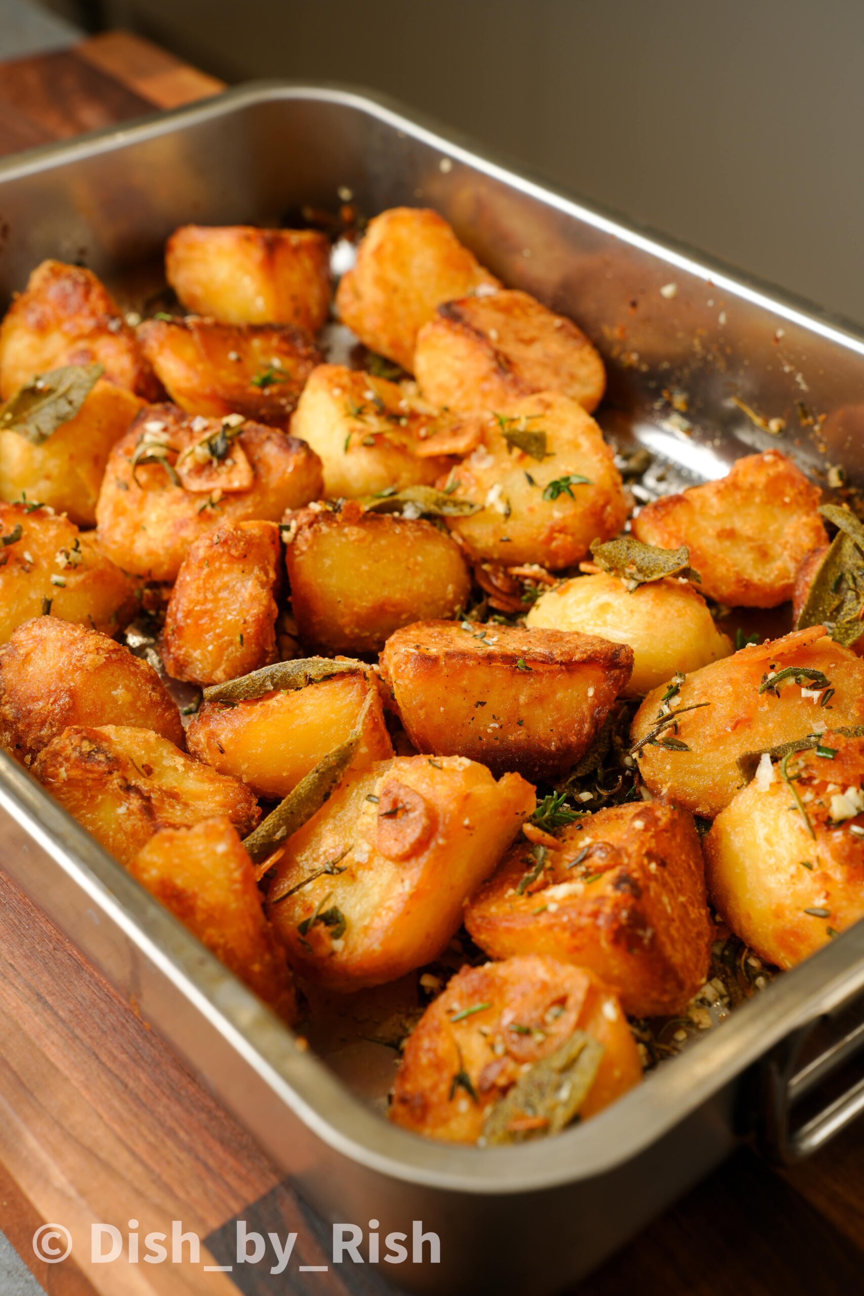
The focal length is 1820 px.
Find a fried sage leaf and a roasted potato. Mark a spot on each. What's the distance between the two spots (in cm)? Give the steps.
Fried sage leaf: at (547, 1093), depth ≈ 36.3 cm
Roasted potato: at (392, 867), depth ≈ 41.6 cm
Gap across the image ≈ 5.0 cm
Depth gap = 41.6 - 36.3 = 5.3 cm
Distance = √(gap across the image² + depth gap²) = √(5.0² + 5.3²) = 7.3 cm
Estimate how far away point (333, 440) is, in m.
0.557
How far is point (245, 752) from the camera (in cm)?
46.0
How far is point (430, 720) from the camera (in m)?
0.455
